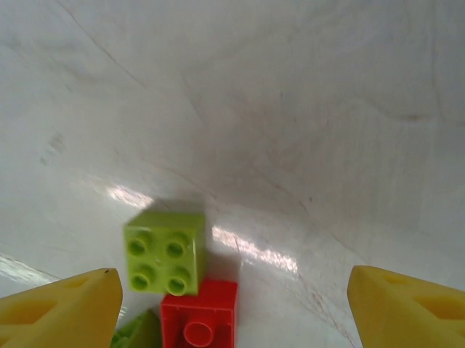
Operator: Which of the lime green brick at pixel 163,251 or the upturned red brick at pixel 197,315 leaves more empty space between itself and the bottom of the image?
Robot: The lime green brick
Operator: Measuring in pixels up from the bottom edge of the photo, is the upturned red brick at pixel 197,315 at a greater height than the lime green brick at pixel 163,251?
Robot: No
